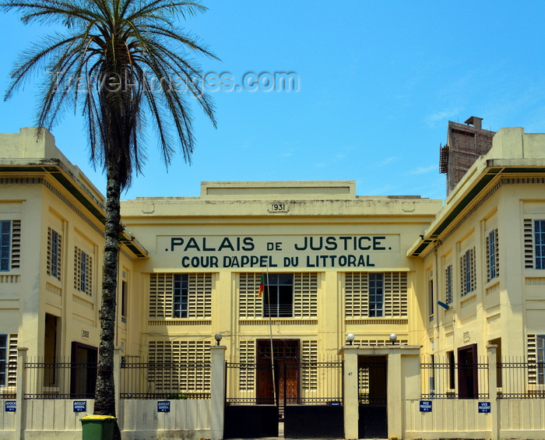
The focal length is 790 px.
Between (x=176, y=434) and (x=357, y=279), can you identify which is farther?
(x=357, y=279)

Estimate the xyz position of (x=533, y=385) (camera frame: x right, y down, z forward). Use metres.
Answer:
(6.75, 4.28, 20.45)

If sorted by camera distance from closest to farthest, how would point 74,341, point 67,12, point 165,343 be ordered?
point 67,12 < point 74,341 < point 165,343

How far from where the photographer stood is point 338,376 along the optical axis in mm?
32781

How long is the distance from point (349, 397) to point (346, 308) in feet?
42.4

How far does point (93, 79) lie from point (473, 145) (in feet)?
129

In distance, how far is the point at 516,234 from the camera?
70.0 feet

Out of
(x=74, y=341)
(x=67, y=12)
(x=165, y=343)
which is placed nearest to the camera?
(x=67, y=12)

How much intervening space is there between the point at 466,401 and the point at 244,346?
14.4 meters

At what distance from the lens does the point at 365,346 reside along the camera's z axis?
836 inches

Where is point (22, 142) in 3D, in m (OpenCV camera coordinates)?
(-6.76, -2.09, 21.45)

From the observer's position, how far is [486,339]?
2333 centimetres

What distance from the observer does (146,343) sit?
33.3m

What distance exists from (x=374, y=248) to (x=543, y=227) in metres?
12.5

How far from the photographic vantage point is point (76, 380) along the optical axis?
2545 centimetres

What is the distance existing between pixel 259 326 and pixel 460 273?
9836 millimetres

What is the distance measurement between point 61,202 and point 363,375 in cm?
1499

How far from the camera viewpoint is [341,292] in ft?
110

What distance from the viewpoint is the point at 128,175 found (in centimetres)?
1970

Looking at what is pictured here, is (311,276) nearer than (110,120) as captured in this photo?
No

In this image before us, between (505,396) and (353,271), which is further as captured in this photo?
(353,271)

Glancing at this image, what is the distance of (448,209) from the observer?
26.0 meters

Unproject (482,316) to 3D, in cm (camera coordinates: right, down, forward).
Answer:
(628, 289, 2370)
